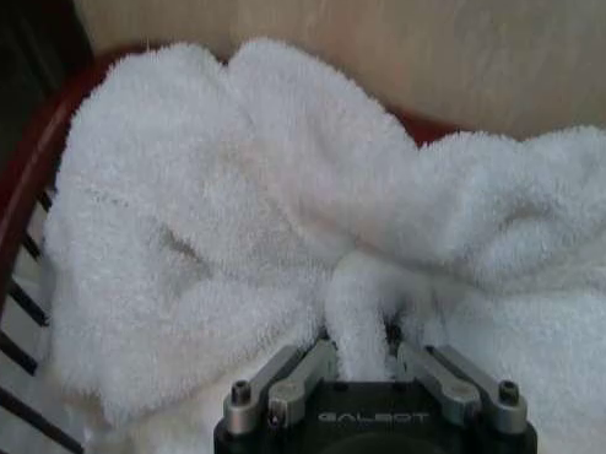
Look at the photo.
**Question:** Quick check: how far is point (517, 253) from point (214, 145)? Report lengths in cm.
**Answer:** 13.6 centimeters

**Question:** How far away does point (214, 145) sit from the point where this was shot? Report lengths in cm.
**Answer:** 18.6 centimeters

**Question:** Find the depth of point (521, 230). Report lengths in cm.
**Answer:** 15.2 centimeters

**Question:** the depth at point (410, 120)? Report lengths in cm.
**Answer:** 20.0 centimeters

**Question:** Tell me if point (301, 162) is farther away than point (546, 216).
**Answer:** Yes

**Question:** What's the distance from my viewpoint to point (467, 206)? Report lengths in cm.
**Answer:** 15.4 centimeters

